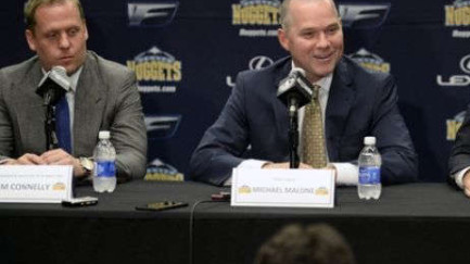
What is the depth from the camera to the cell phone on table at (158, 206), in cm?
671.9
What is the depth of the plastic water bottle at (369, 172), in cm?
722.7
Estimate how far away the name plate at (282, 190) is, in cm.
671.5
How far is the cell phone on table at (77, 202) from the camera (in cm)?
680.1
